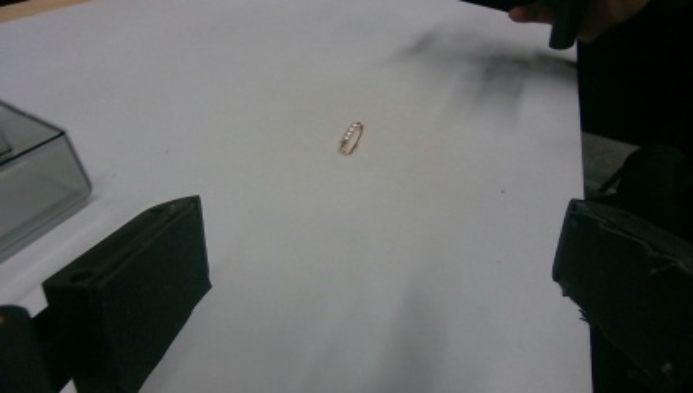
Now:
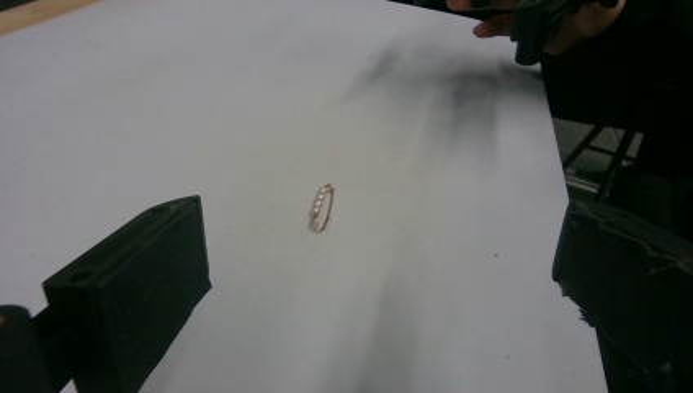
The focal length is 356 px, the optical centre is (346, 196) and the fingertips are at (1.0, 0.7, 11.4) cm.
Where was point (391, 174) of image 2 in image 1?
[416, 123]
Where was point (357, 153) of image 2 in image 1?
[387, 104]
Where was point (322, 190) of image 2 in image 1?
[353, 125]
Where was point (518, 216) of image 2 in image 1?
[531, 168]
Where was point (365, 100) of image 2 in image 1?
[399, 69]
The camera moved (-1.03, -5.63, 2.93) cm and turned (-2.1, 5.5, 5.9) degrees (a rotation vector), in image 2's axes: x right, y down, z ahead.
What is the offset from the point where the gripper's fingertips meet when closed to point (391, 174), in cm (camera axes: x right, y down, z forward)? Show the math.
Match in image 1: (416, 123)
Lens distortion: small
With the camera's turn undone = (416, 123) rotated by (2.1, -5.5, -5.9) degrees = (373, 105)
Shift in y = 105 - 174 = -69 px
Pixels from centre = 105 - 196 = -91 px
Depth = (focal length * move down - pixels from centre * move ahead) / shift = (356 * (-5.63) - (-91) * 2.93) / (-69) = (-2004.28 - (-266.63)) / (-69) = -1737.65 / (-69) = 25.2 cm
Right of the camera = (x - centre x) * depth / focal length = (391 - 346) * 25.2 / 356 = 3.2 cm
Down from the camera = (y - centre y) * depth / focal length = (174 - 196) * 25.2 / 356 = -1.6 cm
From the fingertips = (right, down, depth) - fingertips = (3.2, -1.6, 25.2) - (1.0, 0.7, 11.4) = (2.2, -2.3, 13.8) cm
Between the fingers? no
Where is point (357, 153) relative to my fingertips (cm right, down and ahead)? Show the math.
Match in image 1: (387, 104)
Lens distortion: small
With the camera's turn undone = (387, 104) rotated by (2.1, -5.5, -5.9) degrees = (343, 88)
Shift in y = 88 - 153 = -65 px
Pixels from centre = 88 - 196 = -108 px
Depth = (focal length * move down - pixels from centre * move ahead) / shift = (356 * (-5.63) - (-108) * 2.93) / (-65) = (-2004.28 - (-316.44)) / (-65) = -1687.84 / (-65) = 26.0 cm
Right of the camera = (x - centre x) * depth / focal length = (357 - 346) * 26.0 / 356 = 0.8 cm
Down from the camera = (y - centre y) * depth / focal length = (153 - 196) * 26.0 / 356 = -3.1 cm
From the fingertips = (right, down, depth) - fingertips = (0.8, -3.1, 26.0) - (1.0, 0.7, 11.4) = (-0.2, -3.8, 14.6) cm
Between the fingers? no
